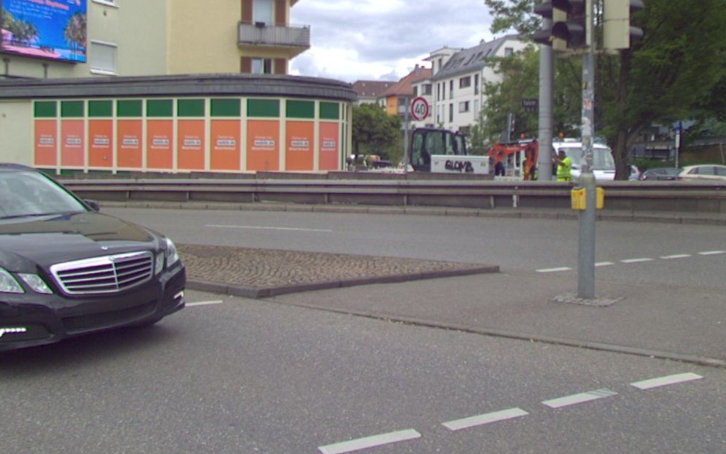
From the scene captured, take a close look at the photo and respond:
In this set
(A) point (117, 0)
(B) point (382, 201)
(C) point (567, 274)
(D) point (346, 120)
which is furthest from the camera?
(A) point (117, 0)

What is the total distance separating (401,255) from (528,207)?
242 inches

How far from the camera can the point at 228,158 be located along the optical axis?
21.9 metres

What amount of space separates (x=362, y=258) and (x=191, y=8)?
29.0 meters

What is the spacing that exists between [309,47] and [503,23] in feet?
63.3

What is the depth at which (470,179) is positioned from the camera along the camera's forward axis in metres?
16.4

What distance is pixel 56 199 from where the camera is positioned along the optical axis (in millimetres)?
7168

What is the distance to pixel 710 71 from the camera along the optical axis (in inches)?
586

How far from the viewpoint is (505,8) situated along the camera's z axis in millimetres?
18584

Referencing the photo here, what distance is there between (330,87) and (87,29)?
13.4m

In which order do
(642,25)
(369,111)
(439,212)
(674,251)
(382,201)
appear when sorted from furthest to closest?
(369,111) > (382,201) > (439,212) > (674,251) > (642,25)

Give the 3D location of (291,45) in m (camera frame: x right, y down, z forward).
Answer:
(-3.57, -8.76, 35.62)

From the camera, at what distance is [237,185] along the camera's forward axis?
62.8ft

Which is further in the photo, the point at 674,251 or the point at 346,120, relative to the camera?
the point at 346,120

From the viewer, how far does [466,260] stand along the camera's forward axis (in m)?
9.98

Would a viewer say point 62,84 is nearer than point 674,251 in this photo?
No

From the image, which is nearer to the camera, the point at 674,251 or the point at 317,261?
the point at 317,261

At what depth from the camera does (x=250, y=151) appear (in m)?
21.7

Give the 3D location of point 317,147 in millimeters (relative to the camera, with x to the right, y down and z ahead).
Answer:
(-1401, -2405, 22555)

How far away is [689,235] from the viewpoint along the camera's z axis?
12317 millimetres

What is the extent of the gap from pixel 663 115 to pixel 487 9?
5.61 metres

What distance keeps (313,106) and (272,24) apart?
15418 millimetres

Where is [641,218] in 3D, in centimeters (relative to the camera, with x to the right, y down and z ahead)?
(546, -16, 1435)
